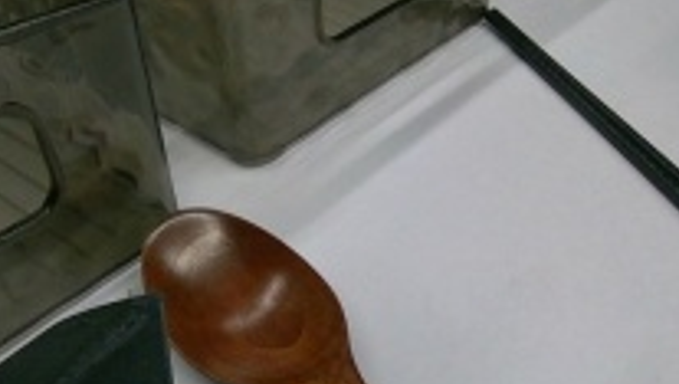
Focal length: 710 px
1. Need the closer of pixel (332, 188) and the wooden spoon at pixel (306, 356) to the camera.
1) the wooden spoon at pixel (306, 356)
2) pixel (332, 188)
1
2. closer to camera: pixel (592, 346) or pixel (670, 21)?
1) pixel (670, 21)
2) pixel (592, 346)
2
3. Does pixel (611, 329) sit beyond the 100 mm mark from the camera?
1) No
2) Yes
2
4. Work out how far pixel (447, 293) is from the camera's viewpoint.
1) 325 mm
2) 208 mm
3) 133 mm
2
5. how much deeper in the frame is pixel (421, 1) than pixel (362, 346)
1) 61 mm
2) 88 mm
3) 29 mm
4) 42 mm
2
